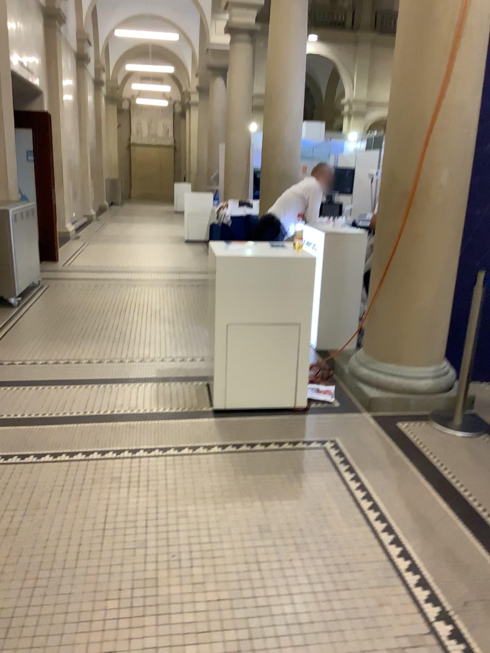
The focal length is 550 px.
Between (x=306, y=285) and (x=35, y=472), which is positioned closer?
(x=35, y=472)

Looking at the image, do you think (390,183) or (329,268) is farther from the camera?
(329,268)

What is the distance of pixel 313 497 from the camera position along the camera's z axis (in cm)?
255

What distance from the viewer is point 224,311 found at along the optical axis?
320 cm

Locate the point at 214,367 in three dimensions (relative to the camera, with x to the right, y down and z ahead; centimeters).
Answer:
(-18, 29, 330)

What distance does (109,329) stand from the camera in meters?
4.96

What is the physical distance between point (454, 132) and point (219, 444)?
226 cm

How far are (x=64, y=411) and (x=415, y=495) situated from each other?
6.84ft

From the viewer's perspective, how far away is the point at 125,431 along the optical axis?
3.12 m

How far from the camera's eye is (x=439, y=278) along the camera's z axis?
3.45m

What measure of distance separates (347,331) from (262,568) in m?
2.77

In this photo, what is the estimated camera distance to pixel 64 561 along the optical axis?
6.81 ft

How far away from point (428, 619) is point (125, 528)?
1.21 m

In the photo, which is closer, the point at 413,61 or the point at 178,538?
the point at 178,538

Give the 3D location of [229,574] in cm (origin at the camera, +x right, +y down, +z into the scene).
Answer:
(-5, 96, 205)

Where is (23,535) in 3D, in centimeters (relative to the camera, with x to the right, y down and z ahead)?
(-89, 88, 221)

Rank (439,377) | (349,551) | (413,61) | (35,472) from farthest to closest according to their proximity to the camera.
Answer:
(439,377), (413,61), (35,472), (349,551)

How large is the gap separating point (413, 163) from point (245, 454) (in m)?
1.95

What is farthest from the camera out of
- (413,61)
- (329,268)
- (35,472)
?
(329,268)

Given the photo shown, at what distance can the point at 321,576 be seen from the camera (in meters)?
2.05

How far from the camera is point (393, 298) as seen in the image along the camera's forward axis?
349cm

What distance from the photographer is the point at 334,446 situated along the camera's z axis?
9.98ft

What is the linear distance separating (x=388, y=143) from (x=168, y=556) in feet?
8.49
